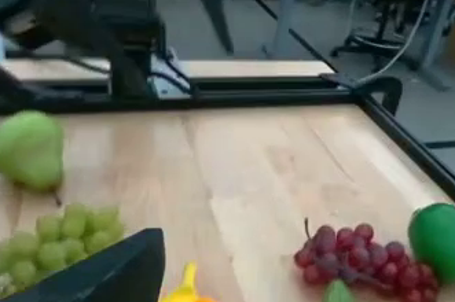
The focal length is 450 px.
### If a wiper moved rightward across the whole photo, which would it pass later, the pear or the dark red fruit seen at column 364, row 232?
the dark red fruit

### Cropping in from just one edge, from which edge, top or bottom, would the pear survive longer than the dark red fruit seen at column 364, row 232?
bottom

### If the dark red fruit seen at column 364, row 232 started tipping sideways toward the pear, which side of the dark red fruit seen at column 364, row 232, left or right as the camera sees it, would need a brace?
left

